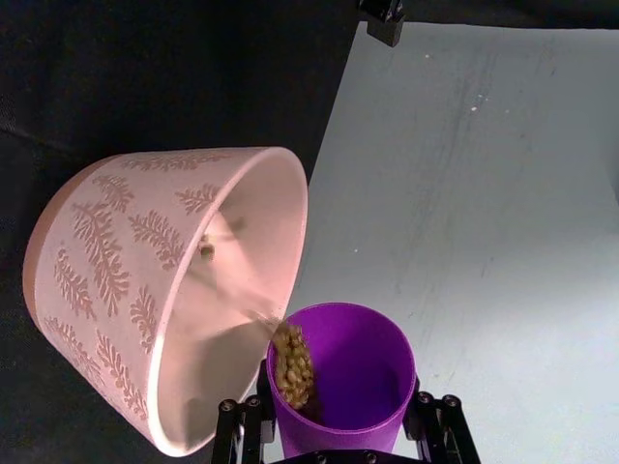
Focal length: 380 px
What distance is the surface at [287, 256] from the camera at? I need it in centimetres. 22.8 centimetres
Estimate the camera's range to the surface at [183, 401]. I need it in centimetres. 17.6 centimetres
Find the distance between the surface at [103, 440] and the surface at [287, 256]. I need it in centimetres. 15.9 centimetres
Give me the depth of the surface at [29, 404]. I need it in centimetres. 16.9 centimetres
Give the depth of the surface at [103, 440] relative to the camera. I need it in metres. 0.230 metres
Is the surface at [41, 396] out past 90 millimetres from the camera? yep
